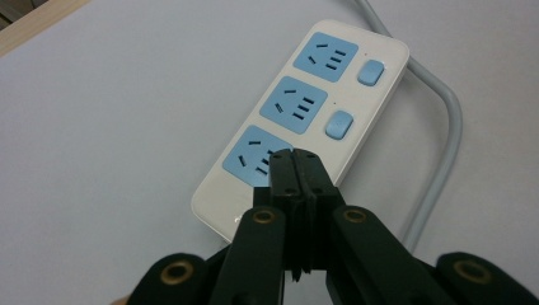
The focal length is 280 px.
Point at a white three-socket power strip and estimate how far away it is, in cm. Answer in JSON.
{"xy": [305, 121], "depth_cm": 17.2}
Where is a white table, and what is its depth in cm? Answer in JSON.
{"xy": [102, 127], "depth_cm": 24.2}
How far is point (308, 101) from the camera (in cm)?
17.8
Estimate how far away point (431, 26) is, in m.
0.216
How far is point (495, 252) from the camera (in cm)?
15.2
